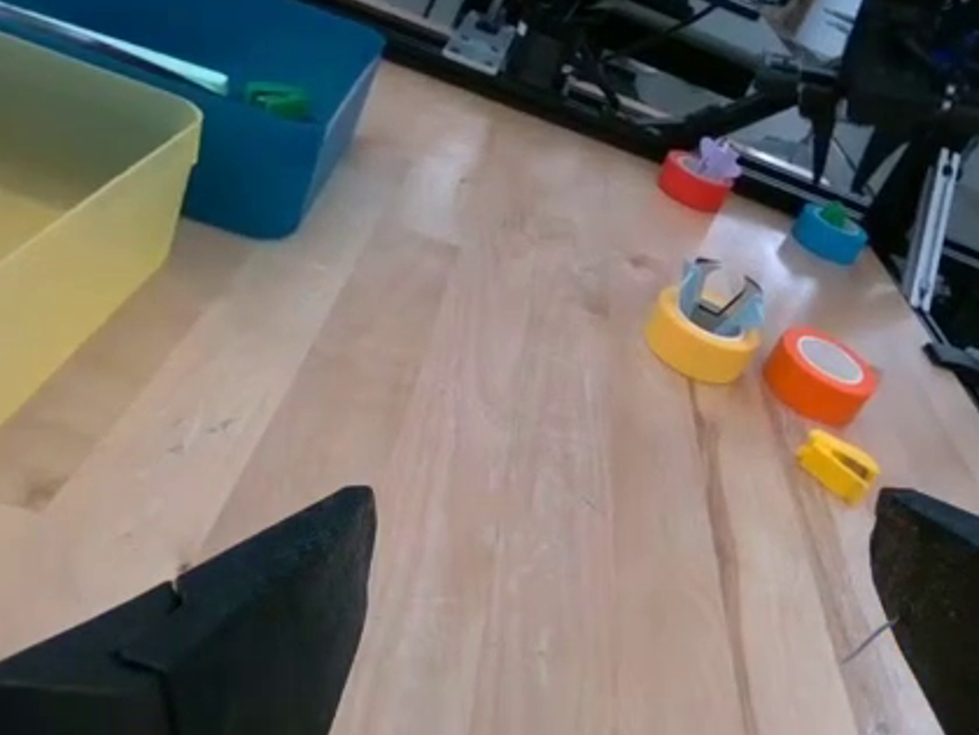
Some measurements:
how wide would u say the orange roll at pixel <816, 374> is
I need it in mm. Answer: 57 mm.
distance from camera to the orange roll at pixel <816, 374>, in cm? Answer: 42 cm.
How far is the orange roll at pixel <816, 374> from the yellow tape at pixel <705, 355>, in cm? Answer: 7 cm.
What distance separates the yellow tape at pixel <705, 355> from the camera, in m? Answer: 0.41 m.
